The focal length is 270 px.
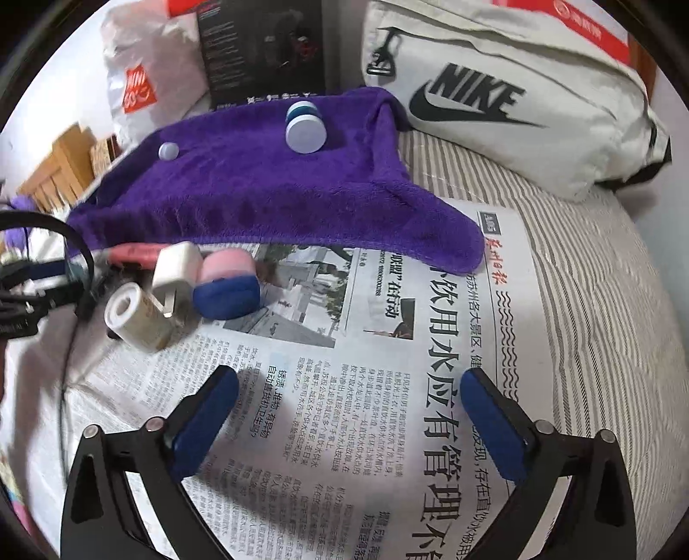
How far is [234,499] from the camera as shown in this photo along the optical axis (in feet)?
0.251

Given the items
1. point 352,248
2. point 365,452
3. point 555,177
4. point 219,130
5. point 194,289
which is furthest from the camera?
point 219,130

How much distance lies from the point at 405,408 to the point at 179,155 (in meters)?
0.359

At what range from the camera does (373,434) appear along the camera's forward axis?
3.78 inches

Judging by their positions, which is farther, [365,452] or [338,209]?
[338,209]

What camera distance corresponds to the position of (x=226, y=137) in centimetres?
26.0

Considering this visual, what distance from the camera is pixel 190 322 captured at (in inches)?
5.05

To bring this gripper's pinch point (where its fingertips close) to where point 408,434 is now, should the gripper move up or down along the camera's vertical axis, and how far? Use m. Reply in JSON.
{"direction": "down", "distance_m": 0.021}

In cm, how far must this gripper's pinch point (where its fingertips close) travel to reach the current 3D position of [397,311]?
3.5

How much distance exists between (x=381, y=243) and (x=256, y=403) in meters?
0.105

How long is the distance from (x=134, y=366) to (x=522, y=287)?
230 millimetres

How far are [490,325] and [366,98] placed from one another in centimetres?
26.4

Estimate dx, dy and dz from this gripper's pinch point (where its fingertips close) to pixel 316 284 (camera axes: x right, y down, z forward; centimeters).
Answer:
(-1.9, -4.1, 1.2)

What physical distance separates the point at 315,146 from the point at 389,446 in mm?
233

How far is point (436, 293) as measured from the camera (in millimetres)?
135

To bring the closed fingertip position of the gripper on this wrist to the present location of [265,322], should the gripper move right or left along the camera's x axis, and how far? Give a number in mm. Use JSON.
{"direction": "left", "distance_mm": 44}

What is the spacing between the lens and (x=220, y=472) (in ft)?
0.273

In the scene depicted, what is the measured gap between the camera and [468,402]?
0.307 ft

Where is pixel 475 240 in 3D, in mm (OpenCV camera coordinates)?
(67, -29, 130)

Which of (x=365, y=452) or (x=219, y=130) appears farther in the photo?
(x=219, y=130)

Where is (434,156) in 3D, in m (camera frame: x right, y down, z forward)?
(0.083, -0.134, 0.226)

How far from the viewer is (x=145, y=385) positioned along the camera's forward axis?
0.342 ft

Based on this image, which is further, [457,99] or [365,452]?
[457,99]

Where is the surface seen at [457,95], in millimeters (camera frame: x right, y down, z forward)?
(105, -195, 192)

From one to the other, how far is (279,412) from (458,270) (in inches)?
4.53

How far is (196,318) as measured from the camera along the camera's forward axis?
0.425 ft

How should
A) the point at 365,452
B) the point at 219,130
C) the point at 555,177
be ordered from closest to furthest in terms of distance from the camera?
1. the point at 365,452
2. the point at 555,177
3. the point at 219,130
